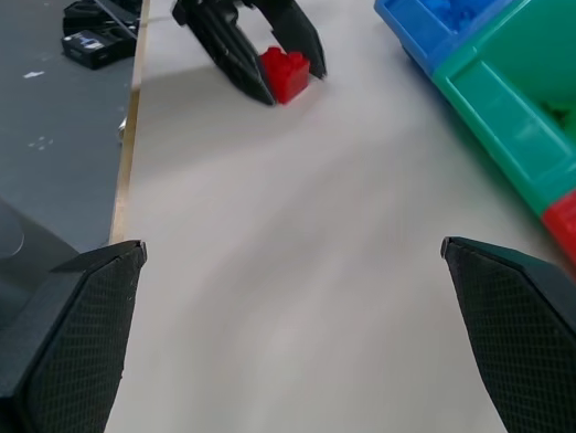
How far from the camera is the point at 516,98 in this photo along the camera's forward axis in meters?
0.209

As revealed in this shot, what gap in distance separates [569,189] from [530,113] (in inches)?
1.70

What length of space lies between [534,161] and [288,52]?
18.2cm

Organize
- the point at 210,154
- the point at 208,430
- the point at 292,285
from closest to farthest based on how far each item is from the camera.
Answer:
the point at 208,430 < the point at 292,285 < the point at 210,154

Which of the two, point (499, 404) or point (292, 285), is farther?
point (292, 285)

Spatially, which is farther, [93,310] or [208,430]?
[208,430]

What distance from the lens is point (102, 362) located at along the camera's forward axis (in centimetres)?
7.4

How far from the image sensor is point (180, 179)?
22.0 cm

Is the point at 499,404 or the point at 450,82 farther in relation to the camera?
the point at 450,82

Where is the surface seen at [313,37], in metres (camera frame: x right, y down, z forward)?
(0.017, -0.121, 0.295)

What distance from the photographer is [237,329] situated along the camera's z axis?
0.160m

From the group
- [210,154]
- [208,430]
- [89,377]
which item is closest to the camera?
[89,377]

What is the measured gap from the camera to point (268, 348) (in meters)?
0.155

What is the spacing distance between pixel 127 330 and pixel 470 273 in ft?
0.238

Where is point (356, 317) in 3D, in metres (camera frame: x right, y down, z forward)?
(0.026, 0.039, 0.167)

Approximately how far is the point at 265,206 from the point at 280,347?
0.075 meters

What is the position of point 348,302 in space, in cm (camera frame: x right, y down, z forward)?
(2.4, 3.4, 17.2)

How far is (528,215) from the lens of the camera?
0.213 m

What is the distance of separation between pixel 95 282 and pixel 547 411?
7.5 cm

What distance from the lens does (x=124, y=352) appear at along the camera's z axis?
0.087 m

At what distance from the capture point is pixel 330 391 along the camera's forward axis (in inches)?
5.70

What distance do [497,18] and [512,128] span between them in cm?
7.6

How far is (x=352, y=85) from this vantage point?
300 mm
